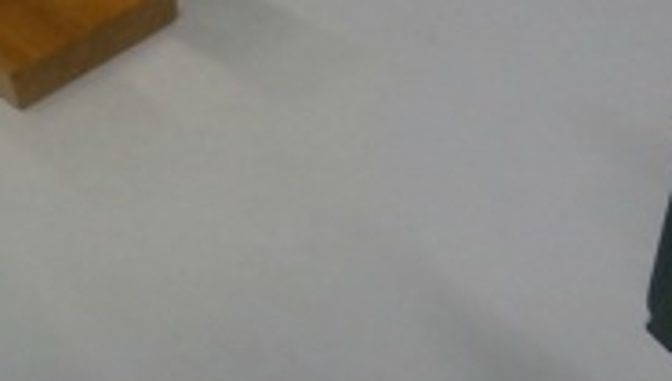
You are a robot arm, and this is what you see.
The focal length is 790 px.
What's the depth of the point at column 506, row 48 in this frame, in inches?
10.3 in
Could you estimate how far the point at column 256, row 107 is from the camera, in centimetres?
23.2 cm
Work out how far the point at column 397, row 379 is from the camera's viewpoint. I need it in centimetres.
17.4 cm
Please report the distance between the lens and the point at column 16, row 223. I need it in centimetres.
19.2 cm
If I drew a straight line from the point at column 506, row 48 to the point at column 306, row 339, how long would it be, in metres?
0.129 m
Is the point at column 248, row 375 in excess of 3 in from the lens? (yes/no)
yes
